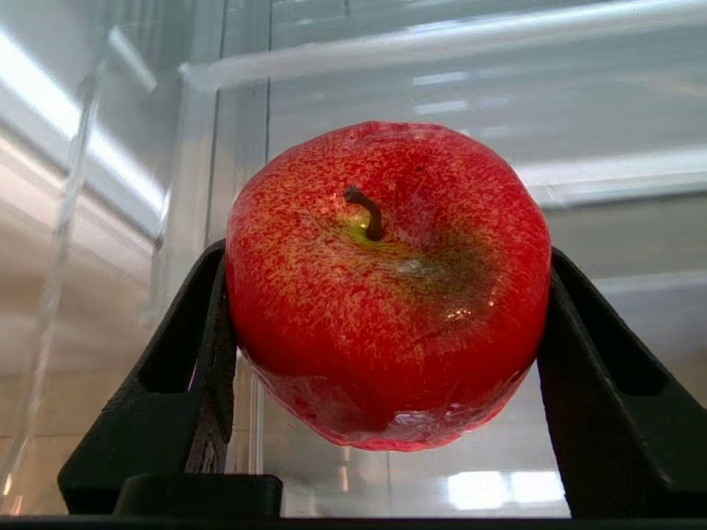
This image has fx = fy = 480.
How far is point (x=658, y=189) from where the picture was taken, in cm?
Its depth is about 35.0 cm.

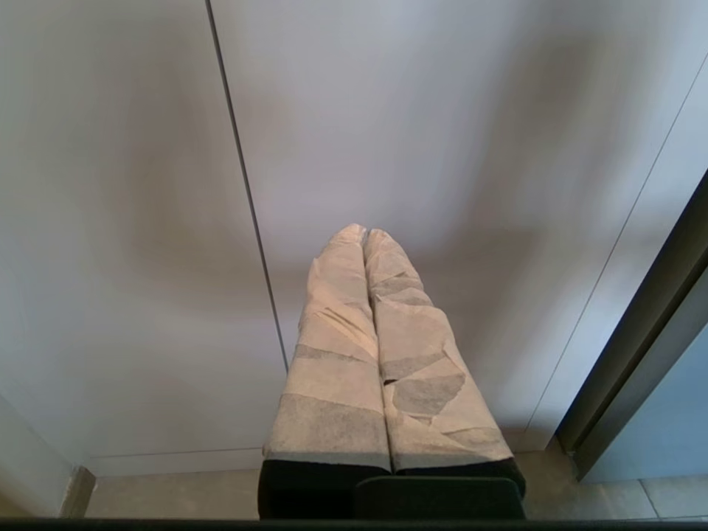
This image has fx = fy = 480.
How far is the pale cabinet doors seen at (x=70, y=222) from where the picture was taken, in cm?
Its depth is about 50.9 cm.

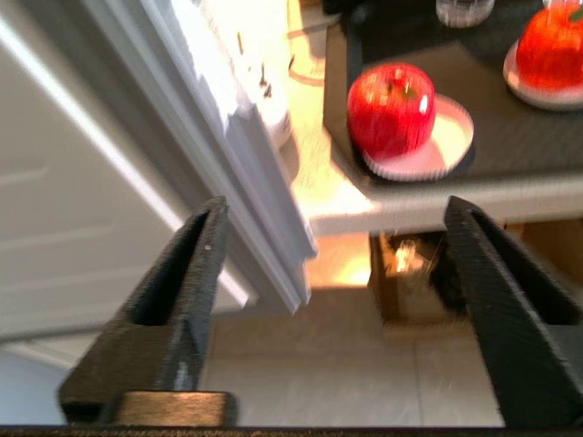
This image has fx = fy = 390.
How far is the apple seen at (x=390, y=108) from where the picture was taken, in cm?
Its depth is about 32.5 cm.

